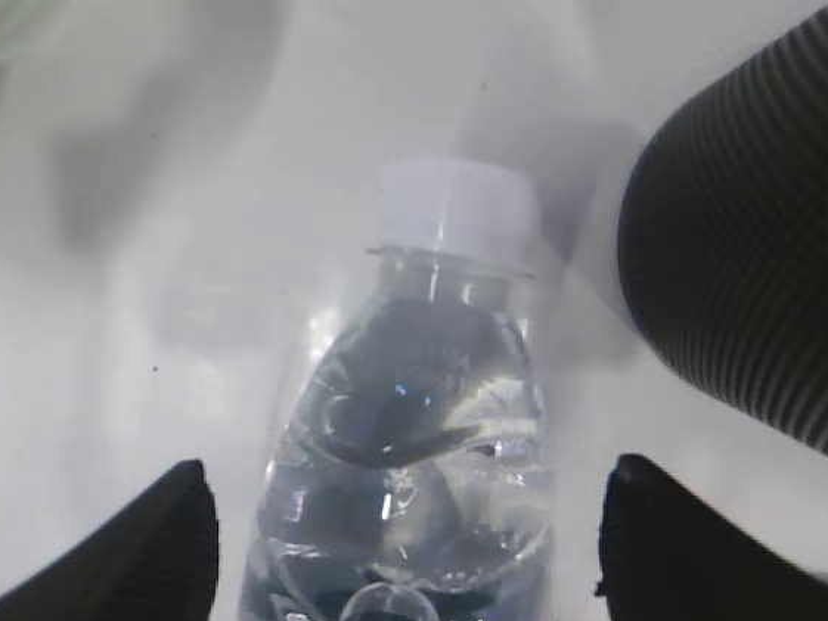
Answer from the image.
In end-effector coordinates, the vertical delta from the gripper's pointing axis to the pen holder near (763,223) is 4.7 centimetres up.
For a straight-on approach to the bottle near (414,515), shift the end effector 0.2 centimetres to the right and 0.6 centimetres down.
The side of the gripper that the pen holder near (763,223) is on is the right.
